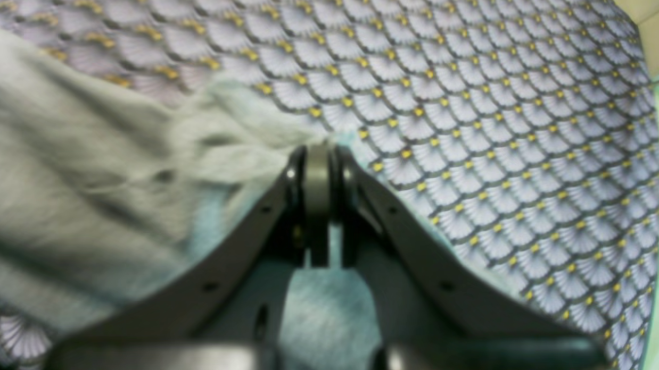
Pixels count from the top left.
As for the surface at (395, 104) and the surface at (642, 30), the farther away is the surface at (642, 30).
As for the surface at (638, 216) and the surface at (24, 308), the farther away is the surface at (638, 216).
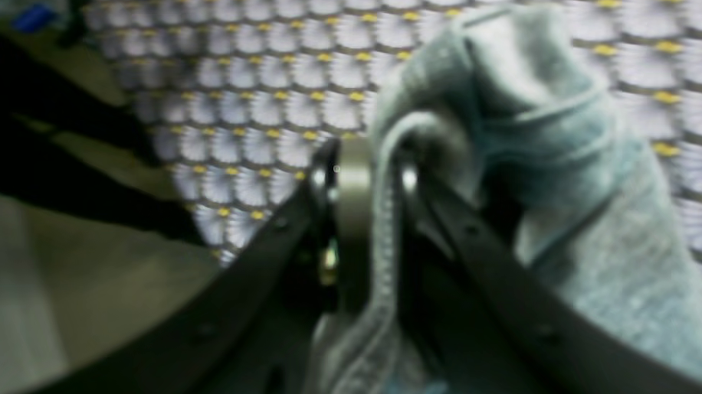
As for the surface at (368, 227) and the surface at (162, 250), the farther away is the surface at (162, 250).
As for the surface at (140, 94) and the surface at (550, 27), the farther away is the surface at (140, 94).
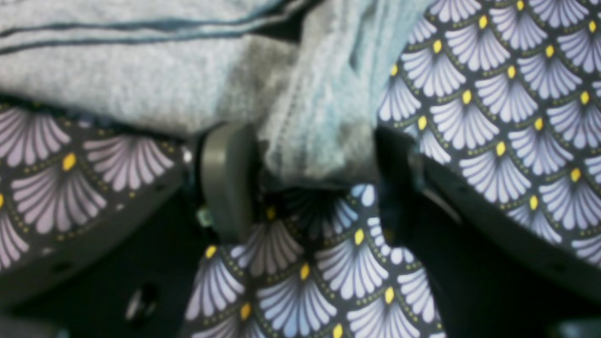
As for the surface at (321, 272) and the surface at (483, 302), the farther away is the surface at (321, 272).
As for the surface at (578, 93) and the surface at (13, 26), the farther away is the surface at (578, 93).
